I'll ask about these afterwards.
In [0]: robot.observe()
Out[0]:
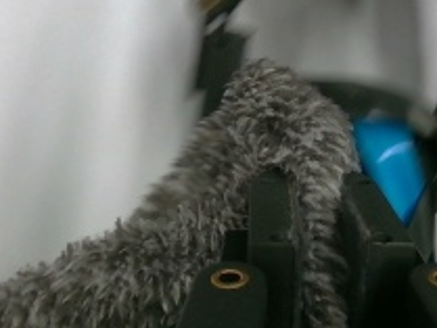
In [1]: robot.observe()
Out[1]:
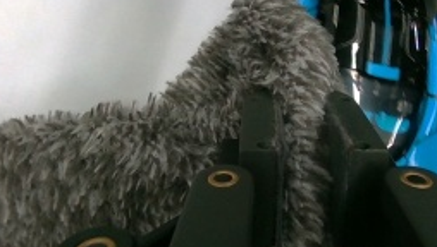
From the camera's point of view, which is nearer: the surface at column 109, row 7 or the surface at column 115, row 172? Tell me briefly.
Looks like the surface at column 115, row 172.

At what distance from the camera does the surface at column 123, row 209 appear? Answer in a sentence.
The camera is 101 mm from the surface at column 123, row 209.

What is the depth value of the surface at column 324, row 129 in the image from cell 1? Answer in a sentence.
I'd estimate 87 mm.

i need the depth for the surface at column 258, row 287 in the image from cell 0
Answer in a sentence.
The surface at column 258, row 287 in the image from cell 0 sits about 66 mm away.

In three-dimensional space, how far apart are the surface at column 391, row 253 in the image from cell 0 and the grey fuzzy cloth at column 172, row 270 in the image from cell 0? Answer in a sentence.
I'd say 46 mm.

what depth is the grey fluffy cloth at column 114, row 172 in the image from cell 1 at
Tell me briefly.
Estimated at 104 mm.

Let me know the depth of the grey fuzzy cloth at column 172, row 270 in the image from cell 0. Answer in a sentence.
I'd say 95 mm.

